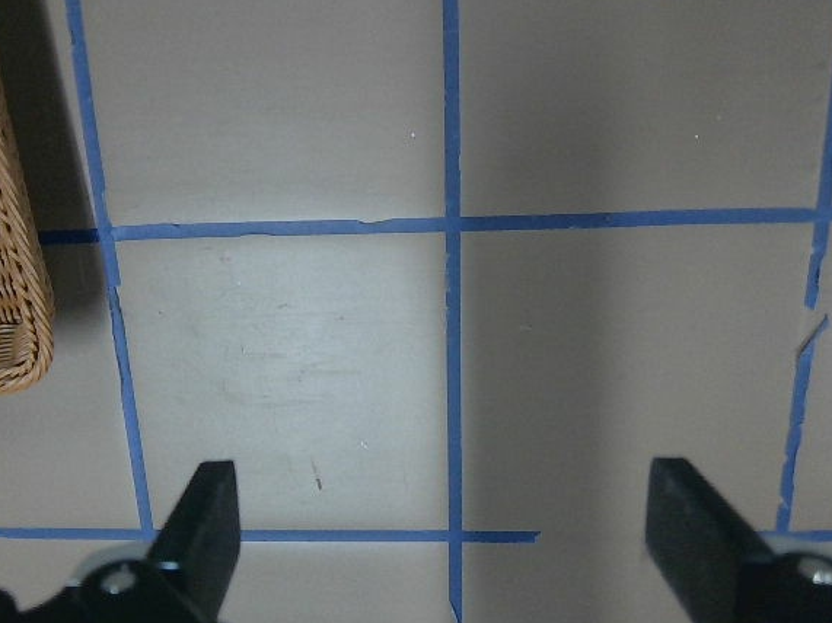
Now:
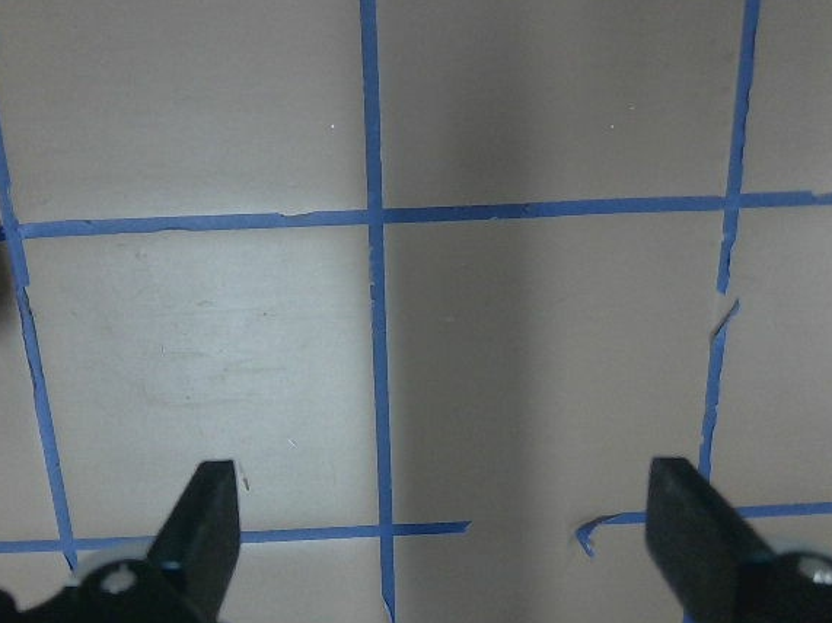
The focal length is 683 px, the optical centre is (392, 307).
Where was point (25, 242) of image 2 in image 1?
[117, 244]
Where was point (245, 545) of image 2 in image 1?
[315, 543]
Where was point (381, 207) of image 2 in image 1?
[458, 215]
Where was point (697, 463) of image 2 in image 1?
[778, 482]
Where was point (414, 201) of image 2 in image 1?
[492, 209]
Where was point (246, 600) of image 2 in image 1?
[314, 598]
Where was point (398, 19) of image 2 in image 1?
[481, 29]
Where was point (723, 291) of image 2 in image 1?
[811, 306]
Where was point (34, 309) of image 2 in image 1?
[123, 308]
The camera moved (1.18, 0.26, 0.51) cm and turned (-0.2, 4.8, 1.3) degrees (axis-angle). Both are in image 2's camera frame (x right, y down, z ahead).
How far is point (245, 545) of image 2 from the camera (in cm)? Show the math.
In image 1: (315, 543)
Lens distortion: small
Corrected for the turn = (315, 543) rotated by (0.2, -4.8, -1.3) degrees = (262, 546)
Shift in x = 262 − 245 = 17 px
Pixels from centre = 262 − 392 = -130 px
Depth = (focal length × move right − pixels from centre × move ahead) / shift = (683 × 1.18 − (-130) × 0.51) / 17 = (805.94 − (-66.3)) / 17 = 872.24 / 17 = 51.3 cm
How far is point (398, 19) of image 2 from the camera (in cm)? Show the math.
In image 1: (481, 29)
Lens distortion: small
Corrected for the turn = (481, 29) rotated by (0.2, -4.8, -1.3) degrees = (417, 27)
Shift in x = 417 − 398 = 19 px
Pixels from centre = 417 − 392 = 25 px
Depth = (focal length × move right − pixels from centre × move ahead) / shift = (683 × 1.18 − 25 × 0.51) / 19 = (805.94 − 12.75) / 19 = 793.19 / 19 = 41.7 cm
